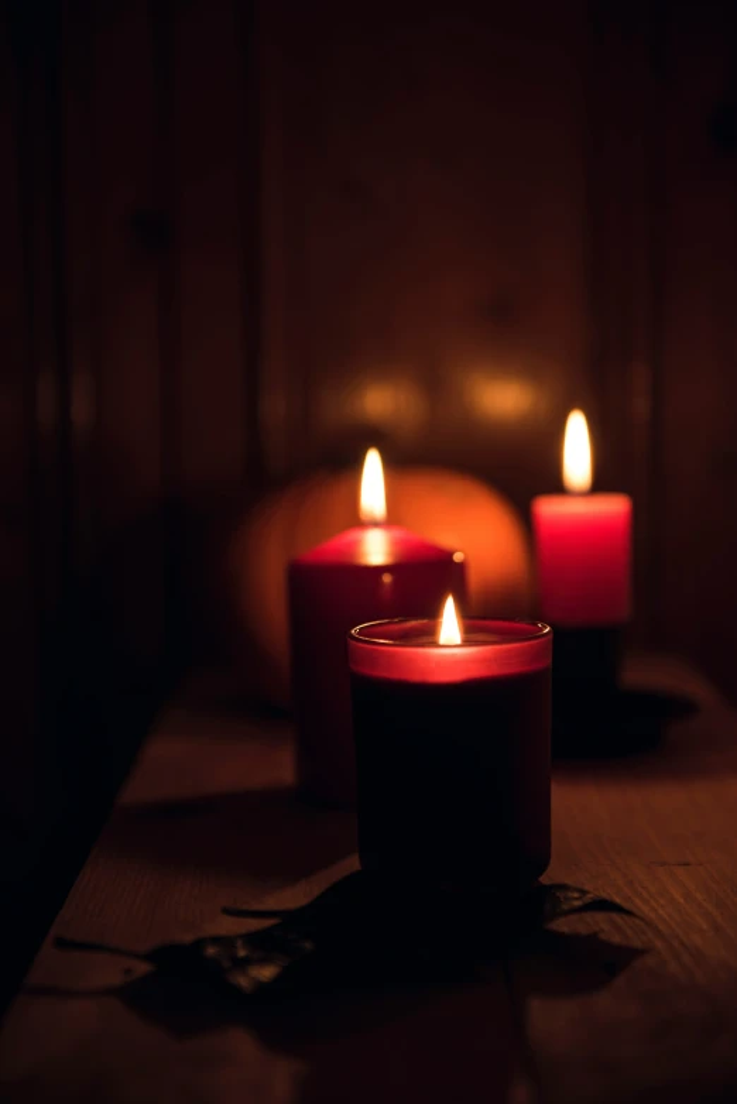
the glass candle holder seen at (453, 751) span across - 6.7 cm
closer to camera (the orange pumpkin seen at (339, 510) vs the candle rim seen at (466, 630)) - the candle rim
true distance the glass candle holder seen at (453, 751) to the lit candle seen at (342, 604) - 14.2 cm
